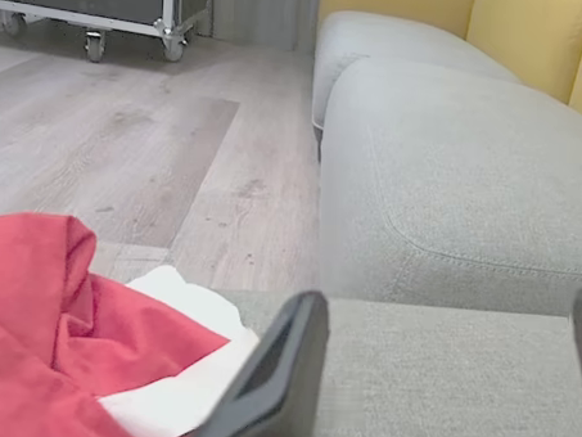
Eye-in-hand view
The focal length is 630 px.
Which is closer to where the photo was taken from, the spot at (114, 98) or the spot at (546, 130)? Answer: It's the spot at (546, 130).
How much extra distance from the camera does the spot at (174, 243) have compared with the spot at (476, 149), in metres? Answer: Approximately 0.47 meters.
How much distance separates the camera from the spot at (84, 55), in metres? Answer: 2.62 meters or so.
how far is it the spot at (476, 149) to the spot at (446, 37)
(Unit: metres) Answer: That's roughly 1.56 meters.
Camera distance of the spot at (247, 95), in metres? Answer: Looks like 2.44 meters.
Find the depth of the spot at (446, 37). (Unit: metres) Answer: Roughly 2.21 meters from the viewpoint.
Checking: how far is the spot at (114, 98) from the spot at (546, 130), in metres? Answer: Around 1.48 meters, point to point.
